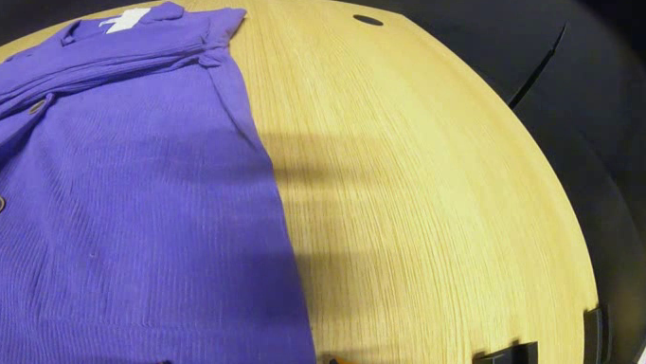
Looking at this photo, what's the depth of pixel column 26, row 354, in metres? ~0.068 metres
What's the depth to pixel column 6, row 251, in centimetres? ~9.6 centimetres
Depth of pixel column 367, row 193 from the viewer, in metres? ~0.196 metres
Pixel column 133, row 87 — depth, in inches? ~8.4 inches
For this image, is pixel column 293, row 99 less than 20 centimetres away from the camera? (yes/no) No
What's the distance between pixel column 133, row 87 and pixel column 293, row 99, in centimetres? ~13.7 centimetres
